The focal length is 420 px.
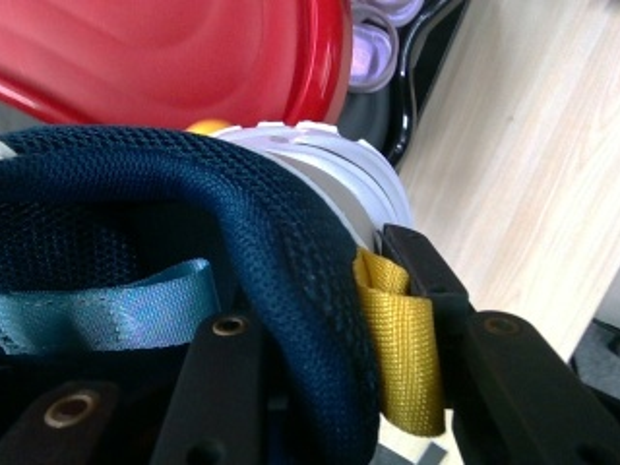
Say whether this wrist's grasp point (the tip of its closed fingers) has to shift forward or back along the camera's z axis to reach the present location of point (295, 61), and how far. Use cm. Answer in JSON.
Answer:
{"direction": "forward", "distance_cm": 6.9}

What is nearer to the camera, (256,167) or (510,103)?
(256,167)

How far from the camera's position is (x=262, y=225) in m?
0.080

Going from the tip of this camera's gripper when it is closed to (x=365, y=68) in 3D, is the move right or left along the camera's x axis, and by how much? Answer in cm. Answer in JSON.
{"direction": "right", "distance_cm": 3.8}

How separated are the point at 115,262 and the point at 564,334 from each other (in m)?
0.468

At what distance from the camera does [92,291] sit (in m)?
0.094

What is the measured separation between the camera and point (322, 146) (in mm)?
145

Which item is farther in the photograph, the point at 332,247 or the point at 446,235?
the point at 446,235

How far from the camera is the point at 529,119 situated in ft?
1.406

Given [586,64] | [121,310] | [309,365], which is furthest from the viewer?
[586,64]

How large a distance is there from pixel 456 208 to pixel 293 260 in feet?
1.373

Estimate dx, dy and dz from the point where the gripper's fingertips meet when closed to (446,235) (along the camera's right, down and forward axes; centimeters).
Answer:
(14.3, -0.3, 35.5)

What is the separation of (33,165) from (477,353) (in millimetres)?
90

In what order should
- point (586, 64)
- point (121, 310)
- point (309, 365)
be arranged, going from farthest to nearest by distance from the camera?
point (586, 64), point (121, 310), point (309, 365)

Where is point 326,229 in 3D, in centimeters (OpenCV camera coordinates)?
(0.3, -0.1, 8.5)

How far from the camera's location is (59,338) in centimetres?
9.4

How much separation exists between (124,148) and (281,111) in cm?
11.1

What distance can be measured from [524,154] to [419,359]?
16.78 inches

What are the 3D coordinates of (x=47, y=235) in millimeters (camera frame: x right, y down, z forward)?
(-58, 1, 91)

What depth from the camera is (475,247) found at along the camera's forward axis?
45.8 centimetres

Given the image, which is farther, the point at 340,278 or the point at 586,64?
the point at 586,64

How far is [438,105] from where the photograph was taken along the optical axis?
1.499ft

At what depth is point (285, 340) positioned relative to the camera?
0.072 meters

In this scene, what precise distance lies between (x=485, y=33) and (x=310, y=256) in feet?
1.481

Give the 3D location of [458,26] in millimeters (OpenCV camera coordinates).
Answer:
(155, -216, 439)

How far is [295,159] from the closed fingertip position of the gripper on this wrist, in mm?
42

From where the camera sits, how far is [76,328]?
0.308 feet
